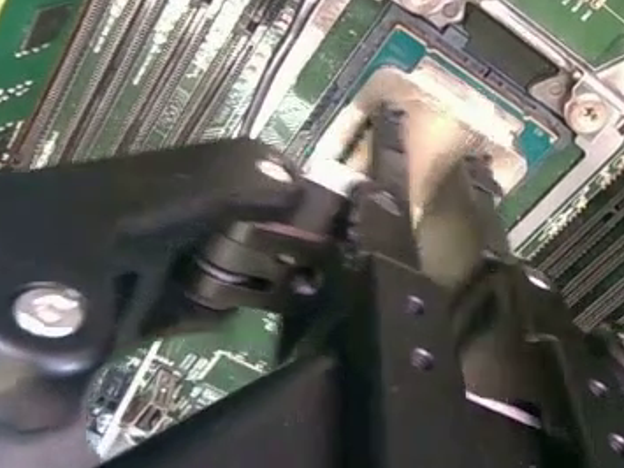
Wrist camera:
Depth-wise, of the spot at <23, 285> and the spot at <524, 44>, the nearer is the spot at <23, 285>.
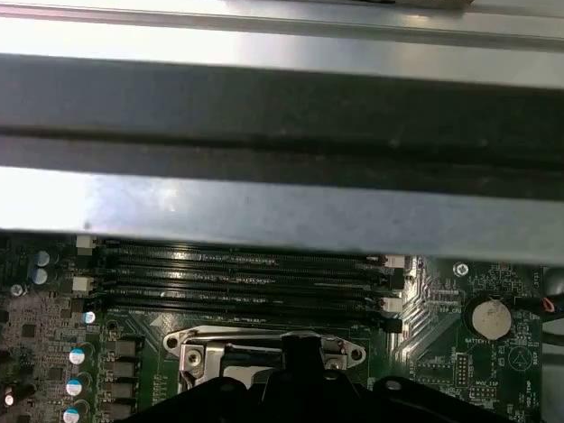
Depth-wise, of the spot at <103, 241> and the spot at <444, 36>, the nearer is the spot at <103, 241>.
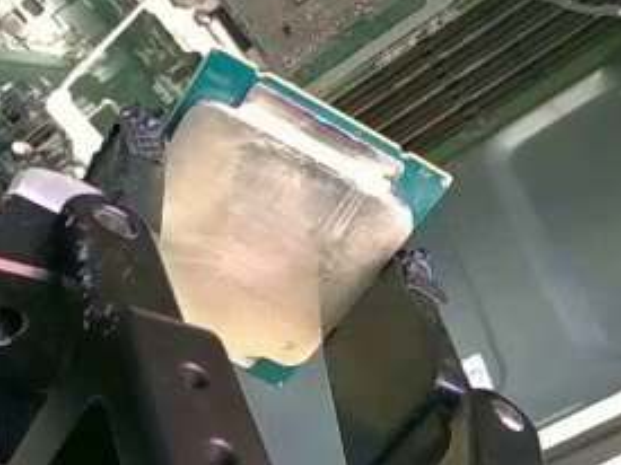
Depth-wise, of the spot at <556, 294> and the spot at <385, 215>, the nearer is the spot at <385, 215>.
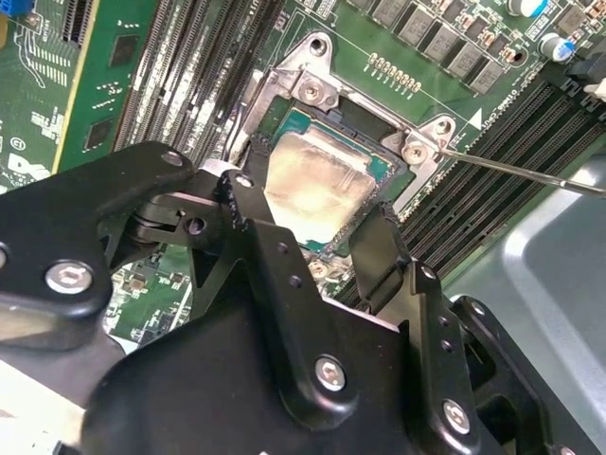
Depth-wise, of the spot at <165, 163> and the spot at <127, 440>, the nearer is the spot at <127, 440>.
